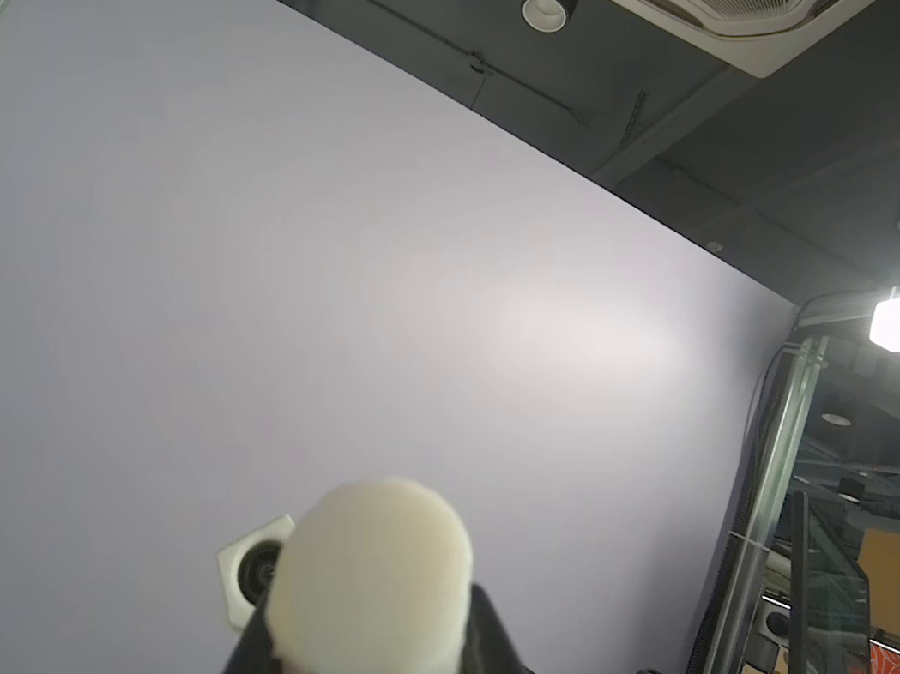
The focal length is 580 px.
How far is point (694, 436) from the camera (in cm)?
68.1
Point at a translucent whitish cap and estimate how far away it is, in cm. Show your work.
Position in the image: (370, 590)
Endpoints: (266, 612), (463, 637)
Size in the image = sqrt((463 - 266)^2 + (637 - 612)^2) = 199 px
Actual size: about 2.4 cm
Depth = focal length * actual size / size in the image = 580 * 2.4 / 199 = 7.0 cm
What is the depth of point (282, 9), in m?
0.698
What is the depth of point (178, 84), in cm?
66.5
